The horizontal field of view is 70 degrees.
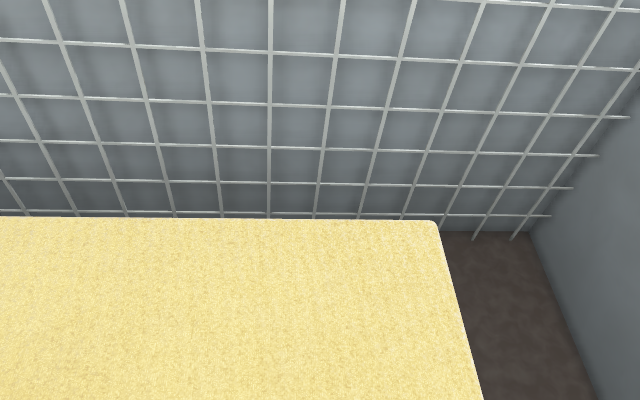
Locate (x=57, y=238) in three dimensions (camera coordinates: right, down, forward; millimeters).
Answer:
(-341, 50, 597)

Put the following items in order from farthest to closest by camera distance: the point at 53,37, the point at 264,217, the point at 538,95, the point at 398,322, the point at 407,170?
the point at 264,217, the point at 407,170, the point at 538,95, the point at 53,37, the point at 398,322

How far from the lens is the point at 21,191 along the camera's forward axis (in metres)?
1.320

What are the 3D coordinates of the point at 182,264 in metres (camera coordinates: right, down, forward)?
(-0.177, 0.083, 0.591)

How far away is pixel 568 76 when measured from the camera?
1.115 metres

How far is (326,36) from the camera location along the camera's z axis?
994 mm

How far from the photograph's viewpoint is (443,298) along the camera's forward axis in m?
0.595

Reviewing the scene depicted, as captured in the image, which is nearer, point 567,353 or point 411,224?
point 411,224

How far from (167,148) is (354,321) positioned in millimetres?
847

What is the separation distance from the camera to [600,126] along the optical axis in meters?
1.253

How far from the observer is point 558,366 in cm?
132.9

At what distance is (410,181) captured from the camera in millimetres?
1386

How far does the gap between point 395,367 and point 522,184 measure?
1.076 metres

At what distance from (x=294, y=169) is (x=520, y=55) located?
25.28 inches

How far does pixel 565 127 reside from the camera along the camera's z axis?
1.248 m

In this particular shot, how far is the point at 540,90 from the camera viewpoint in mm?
1144

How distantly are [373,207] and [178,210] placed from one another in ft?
2.013

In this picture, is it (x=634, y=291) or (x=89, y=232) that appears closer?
(x=89, y=232)

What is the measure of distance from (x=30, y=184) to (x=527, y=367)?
1.508 meters

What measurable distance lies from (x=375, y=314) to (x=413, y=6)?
63.5 cm

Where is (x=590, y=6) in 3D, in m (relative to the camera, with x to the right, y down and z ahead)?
(0.549, -0.393, 0.933)

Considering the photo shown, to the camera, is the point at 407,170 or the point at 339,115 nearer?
the point at 339,115

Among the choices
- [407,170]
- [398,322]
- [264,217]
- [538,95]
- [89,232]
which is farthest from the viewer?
[264,217]
